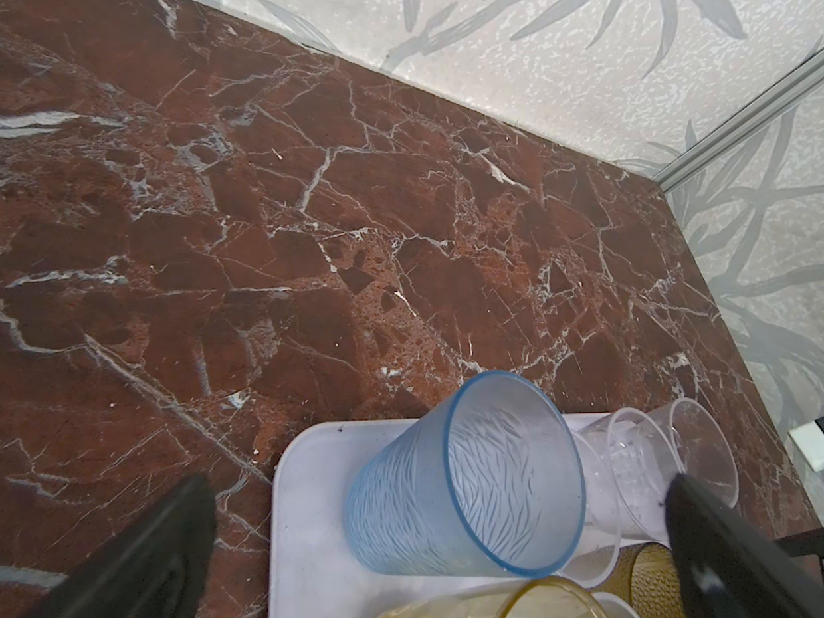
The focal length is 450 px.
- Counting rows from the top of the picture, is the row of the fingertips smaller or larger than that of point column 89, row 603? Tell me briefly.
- The row number is smaller for the fingertips.
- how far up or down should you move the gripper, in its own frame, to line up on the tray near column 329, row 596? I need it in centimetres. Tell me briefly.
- Move 20.1cm down.
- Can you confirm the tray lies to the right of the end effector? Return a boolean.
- False
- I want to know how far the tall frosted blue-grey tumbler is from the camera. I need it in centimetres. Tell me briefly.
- About 26.7cm.
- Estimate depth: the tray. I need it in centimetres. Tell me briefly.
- Somewhere near 26.3cm.
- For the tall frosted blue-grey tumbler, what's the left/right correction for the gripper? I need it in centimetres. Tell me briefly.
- It comes to 2.9cm to the right.
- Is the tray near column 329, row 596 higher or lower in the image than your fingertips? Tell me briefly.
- The tray near column 329, row 596 is lower in the image.
